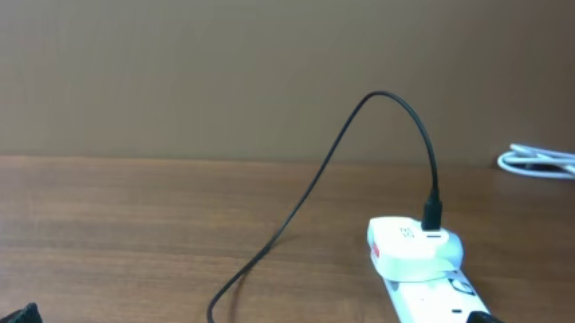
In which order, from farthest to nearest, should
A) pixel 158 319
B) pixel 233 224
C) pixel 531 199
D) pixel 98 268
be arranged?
1. pixel 531 199
2. pixel 233 224
3. pixel 98 268
4. pixel 158 319

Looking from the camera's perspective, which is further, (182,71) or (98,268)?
(182,71)

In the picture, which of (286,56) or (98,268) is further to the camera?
(286,56)

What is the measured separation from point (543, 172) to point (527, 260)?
0.725 feet

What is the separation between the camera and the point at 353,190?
21.91 inches

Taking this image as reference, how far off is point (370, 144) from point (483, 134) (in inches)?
6.07

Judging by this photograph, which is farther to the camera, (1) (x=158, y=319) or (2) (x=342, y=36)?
(2) (x=342, y=36)

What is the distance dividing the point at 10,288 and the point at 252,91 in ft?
1.216

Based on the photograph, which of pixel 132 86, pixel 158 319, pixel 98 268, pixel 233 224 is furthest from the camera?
pixel 132 86

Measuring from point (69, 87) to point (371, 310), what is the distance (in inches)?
19.44

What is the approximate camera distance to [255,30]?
0.562 meters

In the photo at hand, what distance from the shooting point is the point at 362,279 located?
1.308ft

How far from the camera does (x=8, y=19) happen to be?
0.549m

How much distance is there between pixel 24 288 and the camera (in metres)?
0.363

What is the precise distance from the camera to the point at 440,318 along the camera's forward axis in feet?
1.067

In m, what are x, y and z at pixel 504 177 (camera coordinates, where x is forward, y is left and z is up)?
(0.609, -0.291, -0.022)

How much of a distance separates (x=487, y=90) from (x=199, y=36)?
38.8cm

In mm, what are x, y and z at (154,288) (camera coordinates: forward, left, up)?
(372, 117, -113)

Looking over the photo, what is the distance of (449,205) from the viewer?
0.533 meters

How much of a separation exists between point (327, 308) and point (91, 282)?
210 millimetres

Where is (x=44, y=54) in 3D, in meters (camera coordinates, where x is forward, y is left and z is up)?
(0.569, 0.331, 0.147)

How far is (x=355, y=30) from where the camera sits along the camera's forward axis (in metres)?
0.565

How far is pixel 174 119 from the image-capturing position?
61.1 centimetres
